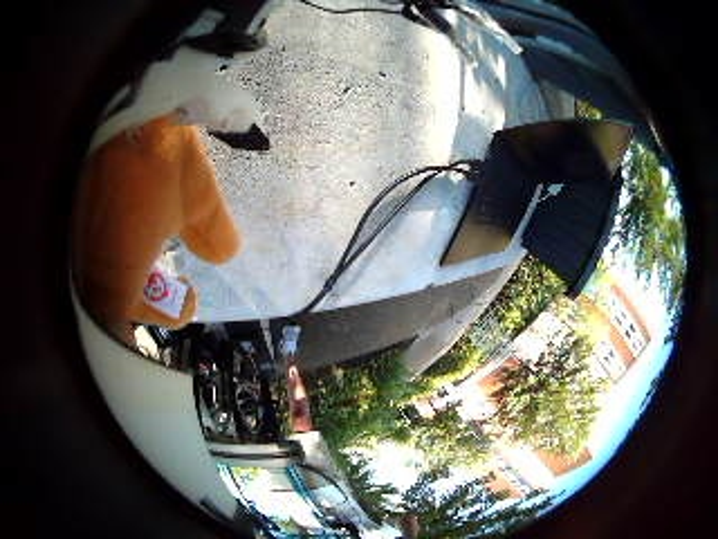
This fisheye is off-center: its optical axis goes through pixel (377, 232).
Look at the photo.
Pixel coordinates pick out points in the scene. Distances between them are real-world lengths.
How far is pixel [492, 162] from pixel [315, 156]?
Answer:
approx. 24.8 cm
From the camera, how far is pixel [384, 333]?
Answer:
approx. 156.0 cm
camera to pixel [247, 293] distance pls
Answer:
approx. 16.6 cm
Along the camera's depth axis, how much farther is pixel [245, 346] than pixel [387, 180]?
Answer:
approx. 24.2 cm
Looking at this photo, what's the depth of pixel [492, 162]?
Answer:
approx. 20.4 cm
